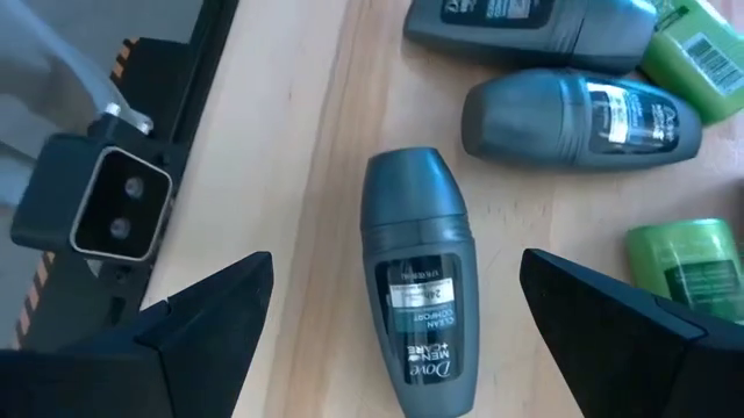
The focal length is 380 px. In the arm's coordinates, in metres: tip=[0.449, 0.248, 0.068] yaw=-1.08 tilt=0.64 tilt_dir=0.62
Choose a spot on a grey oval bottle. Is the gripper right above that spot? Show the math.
Grey oval bottle: at (417, 273)
Where the gripper would land: (407, 283)
Offset right in the picture ≈ 0.004 m
Offset up in the picture ≈ 0.003 m
Picture right, in the arm's axes = (cos(yaw), sin(yaw)) = (cos(-1.08), sin(-1.08)) = (0.471, -0.882)
Picture up, in the arm's axes = (-sin(yaw), cos(yaw)) = (0.882, 0.471)
Move = offset right * picture right + offset up * picture up = 0.004 * (0.471, -0.882) + 0.003 * (0.882, 0.471) = (0.005, -0.002) m
New position = tip + move = (0.449, 0.248) + (0.005, -0.002) = (0.454, 0.246) m
Distance to move = sqrt(0.005^2 + (-0.002)^2) = 0.005 m
Lined up (within 0.02 m)? 0.005 < 0.02, so yes
